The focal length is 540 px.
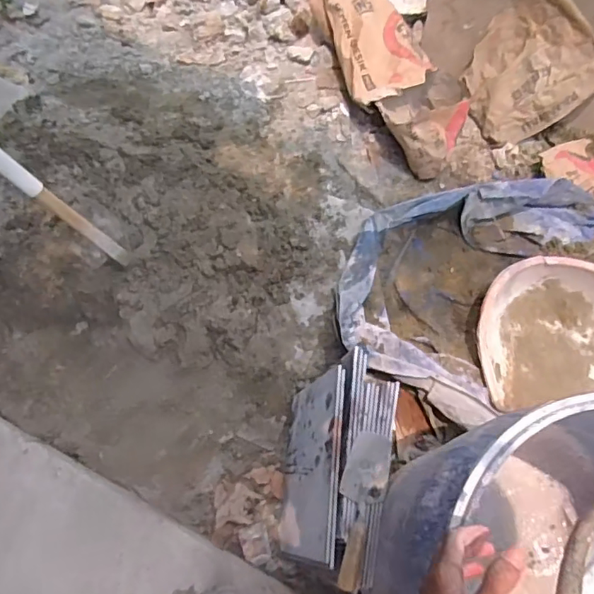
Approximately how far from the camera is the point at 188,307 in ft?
4.89

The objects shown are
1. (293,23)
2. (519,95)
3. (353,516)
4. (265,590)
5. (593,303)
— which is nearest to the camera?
(353,516)

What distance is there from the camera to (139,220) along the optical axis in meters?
1.57

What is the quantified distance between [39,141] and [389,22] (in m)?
1.15

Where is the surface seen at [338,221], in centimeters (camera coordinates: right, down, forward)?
(12.7, -23.1, 166.9)

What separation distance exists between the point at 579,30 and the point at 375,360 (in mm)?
1100

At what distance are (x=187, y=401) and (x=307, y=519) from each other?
1.592 feet

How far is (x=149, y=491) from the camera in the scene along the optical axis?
55.57 inches

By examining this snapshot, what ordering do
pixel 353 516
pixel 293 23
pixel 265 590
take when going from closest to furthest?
1. pixel 353 516
2. pixel 265 590
3. pixel 293 23

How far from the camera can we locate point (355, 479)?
3.519ft

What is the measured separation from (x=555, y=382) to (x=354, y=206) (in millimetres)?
754

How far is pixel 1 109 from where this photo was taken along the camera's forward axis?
6.085 feet

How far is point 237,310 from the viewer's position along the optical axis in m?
1.52

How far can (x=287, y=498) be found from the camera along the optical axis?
4.520 ft

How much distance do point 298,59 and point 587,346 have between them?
1298 millimetres

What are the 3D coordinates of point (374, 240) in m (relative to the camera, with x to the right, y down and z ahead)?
(0.227, -0.167, 1.592)

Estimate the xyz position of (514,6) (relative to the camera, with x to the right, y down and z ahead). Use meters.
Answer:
(0.656, -0.876, 1.632)

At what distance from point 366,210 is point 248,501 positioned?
0.90 metres

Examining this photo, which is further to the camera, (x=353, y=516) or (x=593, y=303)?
(x=593, y=303)

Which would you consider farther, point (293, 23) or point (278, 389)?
point (293, 23)

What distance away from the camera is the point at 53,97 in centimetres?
188.7

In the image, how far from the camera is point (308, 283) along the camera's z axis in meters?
1.61
